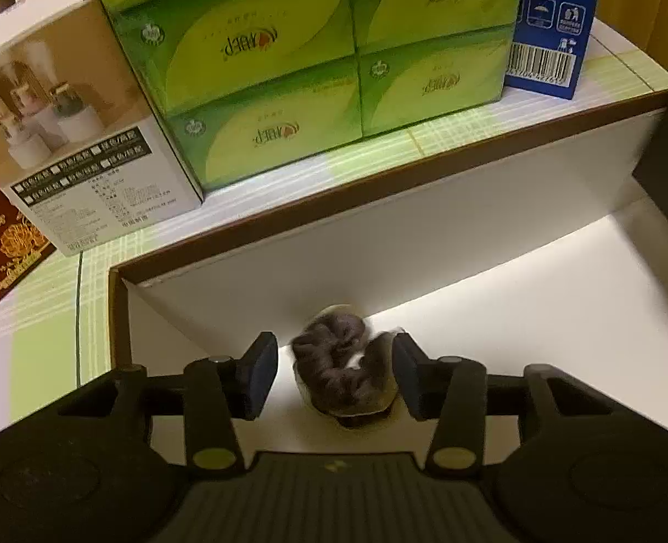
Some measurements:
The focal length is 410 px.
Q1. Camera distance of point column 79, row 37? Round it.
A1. 16 cm

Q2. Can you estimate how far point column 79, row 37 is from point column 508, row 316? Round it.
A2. 29 cm

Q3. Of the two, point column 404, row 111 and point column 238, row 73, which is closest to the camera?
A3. Point column 238, row 73

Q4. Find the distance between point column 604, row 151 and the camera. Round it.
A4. 17 cm

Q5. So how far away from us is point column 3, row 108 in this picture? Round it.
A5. 17 cm

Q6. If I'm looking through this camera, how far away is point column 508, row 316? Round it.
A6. 22 cm

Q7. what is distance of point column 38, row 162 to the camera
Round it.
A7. 21 cm

